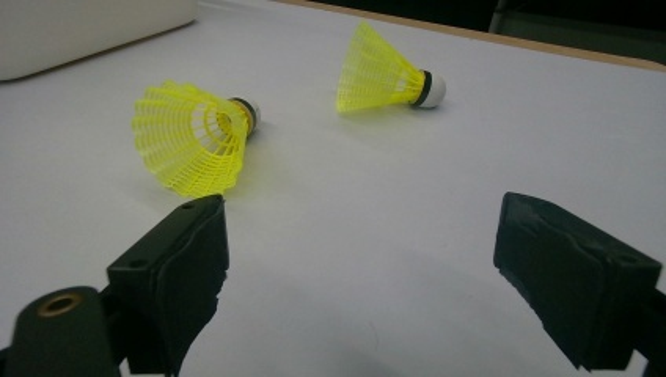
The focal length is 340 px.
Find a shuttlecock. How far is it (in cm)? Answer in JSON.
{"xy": [204, 167], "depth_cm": 20.7}
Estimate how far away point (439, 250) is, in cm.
16.7
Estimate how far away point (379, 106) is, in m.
0.27
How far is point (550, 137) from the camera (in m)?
0.24
